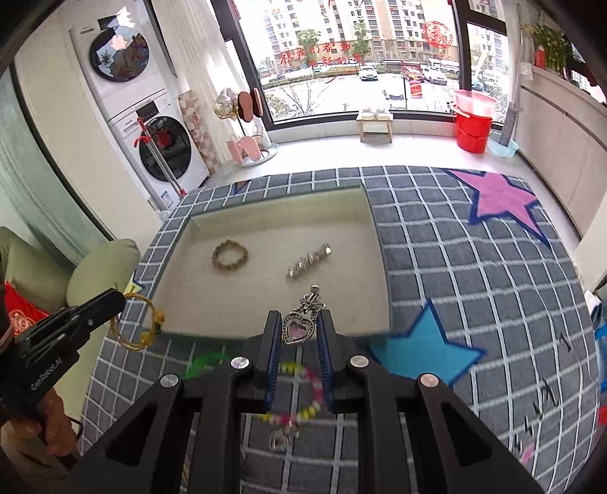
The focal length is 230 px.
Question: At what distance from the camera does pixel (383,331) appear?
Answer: Around 6.9 inches.

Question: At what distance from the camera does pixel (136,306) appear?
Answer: Around 12.2 inches.

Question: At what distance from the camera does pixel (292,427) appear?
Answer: Around 6.6 inches.

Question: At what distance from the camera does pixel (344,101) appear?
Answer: Around 61.8 inches.

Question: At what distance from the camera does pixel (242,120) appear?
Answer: Around 61.2 inches.

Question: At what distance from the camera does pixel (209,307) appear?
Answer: Around 10.7 inches.

